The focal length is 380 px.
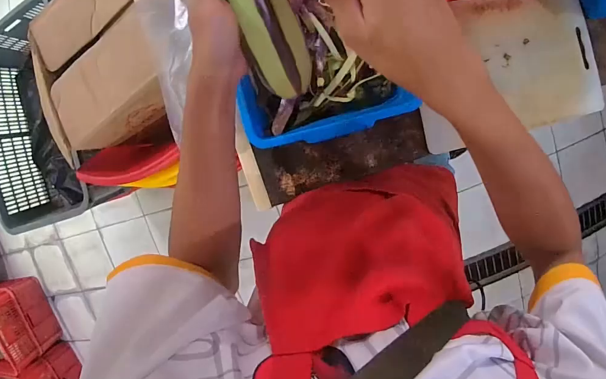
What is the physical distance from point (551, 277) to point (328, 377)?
212 millimetres

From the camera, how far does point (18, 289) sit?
173.5 cm

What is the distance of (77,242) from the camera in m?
1.843

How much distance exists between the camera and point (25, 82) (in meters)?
1.014

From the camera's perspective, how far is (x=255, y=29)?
291 millimetres

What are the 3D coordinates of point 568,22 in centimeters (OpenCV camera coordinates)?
(46.4, -27.1, 48.2)

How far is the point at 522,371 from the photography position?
0.219m

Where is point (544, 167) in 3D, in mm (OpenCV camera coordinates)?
(193, -11, 257)

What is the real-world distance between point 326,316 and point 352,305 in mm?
22

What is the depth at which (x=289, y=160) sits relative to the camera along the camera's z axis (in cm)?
58.7

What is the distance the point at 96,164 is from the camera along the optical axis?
68.4cm

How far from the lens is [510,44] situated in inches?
19.73

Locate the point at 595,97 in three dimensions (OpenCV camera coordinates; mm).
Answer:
(523, -142, 506)

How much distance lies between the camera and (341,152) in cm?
58.0
